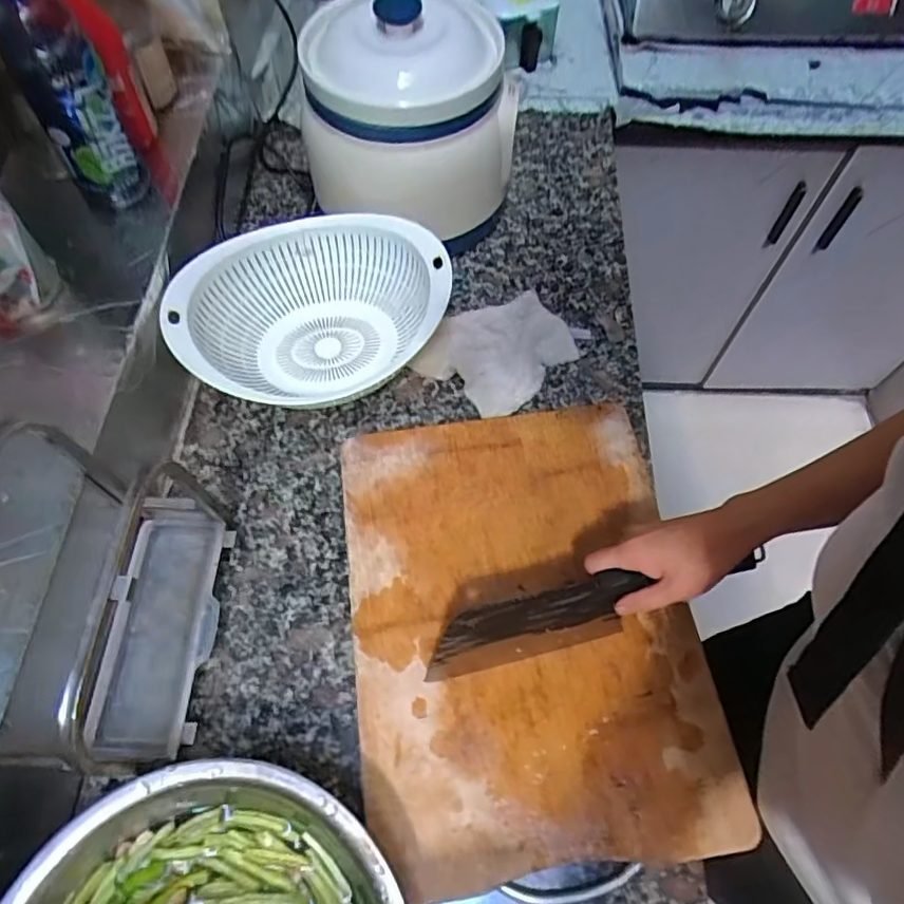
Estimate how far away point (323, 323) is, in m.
0.590
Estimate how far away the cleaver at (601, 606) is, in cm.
49.8
